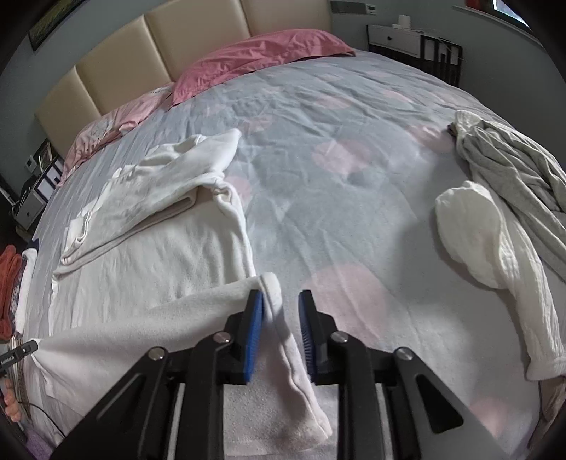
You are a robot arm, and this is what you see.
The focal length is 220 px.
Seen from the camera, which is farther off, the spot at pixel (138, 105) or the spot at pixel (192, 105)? the spot at pixel (138, 105)
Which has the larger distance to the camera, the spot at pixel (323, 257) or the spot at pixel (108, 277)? the spot at pixel (108, 277)
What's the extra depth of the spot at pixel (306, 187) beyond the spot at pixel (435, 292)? 9.1 cm
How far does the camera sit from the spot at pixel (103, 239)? 25.9 cm
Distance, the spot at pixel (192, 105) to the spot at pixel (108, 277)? 54.3 cm
